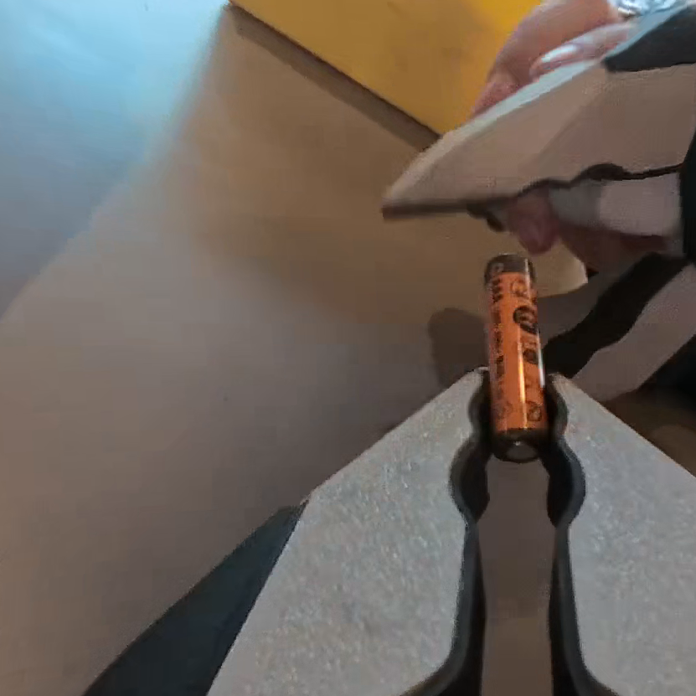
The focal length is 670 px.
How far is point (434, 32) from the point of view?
422mm

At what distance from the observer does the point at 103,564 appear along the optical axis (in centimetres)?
17.2

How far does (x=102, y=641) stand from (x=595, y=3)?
0.741 feet

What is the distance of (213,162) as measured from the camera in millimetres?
323

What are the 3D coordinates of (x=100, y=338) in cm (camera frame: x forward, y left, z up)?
(22.5, 6.8, 0.0)

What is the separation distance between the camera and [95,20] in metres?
0.366

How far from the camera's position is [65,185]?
0.890 feet

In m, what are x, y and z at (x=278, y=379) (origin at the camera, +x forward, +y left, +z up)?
(0.240, 0.020, -0.013)

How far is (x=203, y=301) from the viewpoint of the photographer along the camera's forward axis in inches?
10.05

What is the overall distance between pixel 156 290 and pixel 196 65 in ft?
0.578

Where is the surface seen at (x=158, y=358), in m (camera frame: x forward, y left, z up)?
(0.227, 0.053, -0.006)

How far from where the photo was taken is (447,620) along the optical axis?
2.92 inches

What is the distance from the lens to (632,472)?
3.64 inches

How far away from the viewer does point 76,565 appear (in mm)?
169
